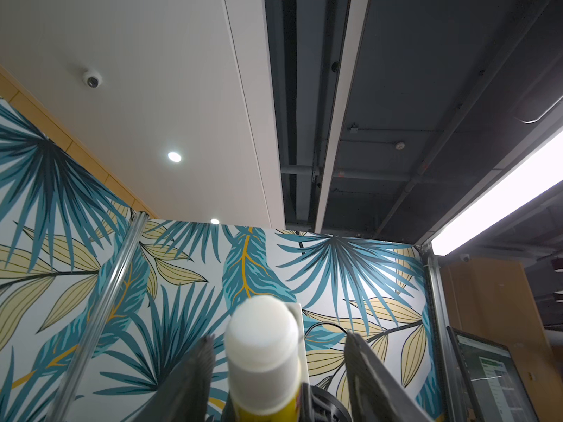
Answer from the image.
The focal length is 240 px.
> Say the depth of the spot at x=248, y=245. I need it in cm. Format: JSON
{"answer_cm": 82.7}
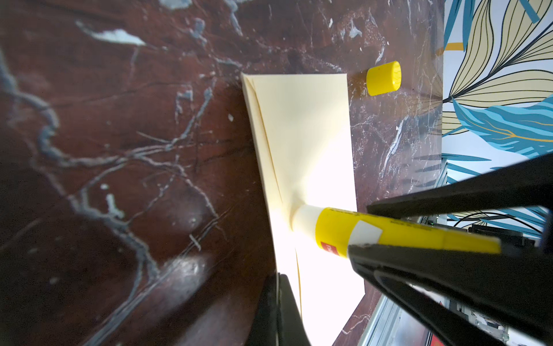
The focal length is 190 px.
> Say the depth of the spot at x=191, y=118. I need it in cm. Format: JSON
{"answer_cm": 8.5}
